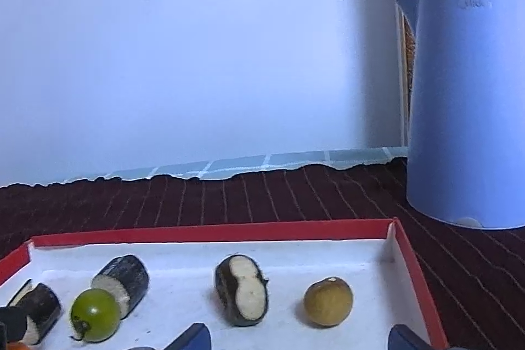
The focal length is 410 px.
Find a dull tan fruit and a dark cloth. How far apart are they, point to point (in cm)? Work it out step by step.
Dull tan fruit: at (327, 298), depth ~ 22.5 cm
Dark cloth: at (512, 295), depth ~ 24.5 cm
Difference in the image plane ~ 12.7 cm
Depth difference = 24.5 - 22.5 = 2.0 cm
Total distance = sqrt(difference in the image plane**2 + depth difference**2) = sqrt(12.7**2 + 2.0**2) = 12.9 cm
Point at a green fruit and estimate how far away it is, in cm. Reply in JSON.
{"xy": [95, 315], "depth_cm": 22.3}
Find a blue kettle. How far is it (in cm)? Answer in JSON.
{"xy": [485, 141], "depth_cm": 31.9}
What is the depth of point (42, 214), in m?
0.466
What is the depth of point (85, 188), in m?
0.544
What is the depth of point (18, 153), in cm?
93.7
